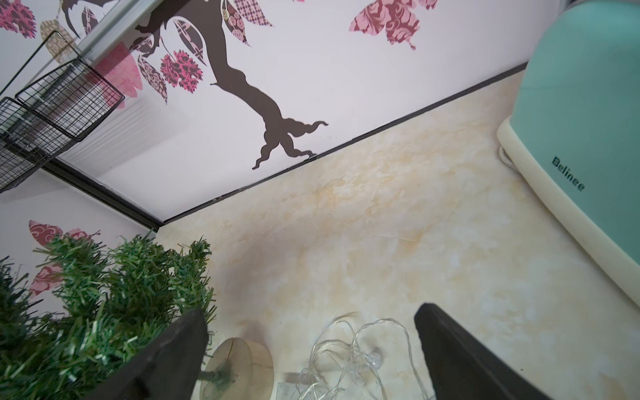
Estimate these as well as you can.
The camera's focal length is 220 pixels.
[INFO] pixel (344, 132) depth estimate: 60 cm
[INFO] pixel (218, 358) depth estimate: 34 cm
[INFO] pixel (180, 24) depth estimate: 44 cm
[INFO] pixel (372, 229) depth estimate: 40 cm
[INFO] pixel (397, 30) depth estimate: 46 cm
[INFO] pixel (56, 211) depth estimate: 62 cm
